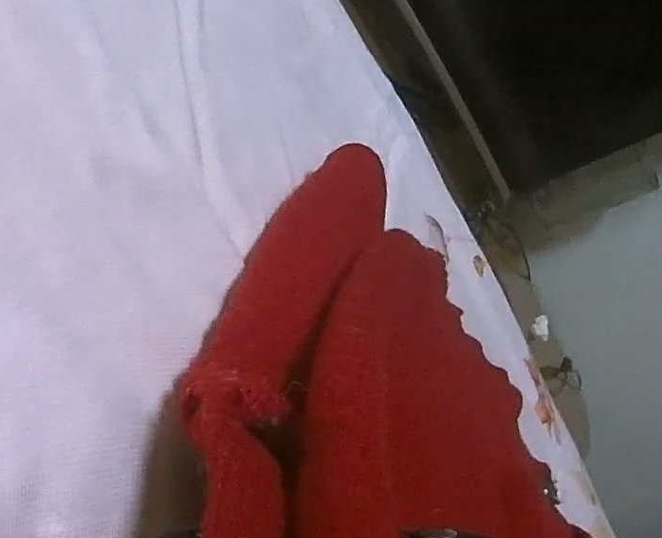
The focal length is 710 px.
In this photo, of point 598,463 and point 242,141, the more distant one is point 598,463.
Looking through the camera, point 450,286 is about 0.380 m away.
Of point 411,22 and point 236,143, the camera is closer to point 236,143.
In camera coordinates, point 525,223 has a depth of 1.061 m.
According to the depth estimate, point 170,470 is 0.125 m from the camera.
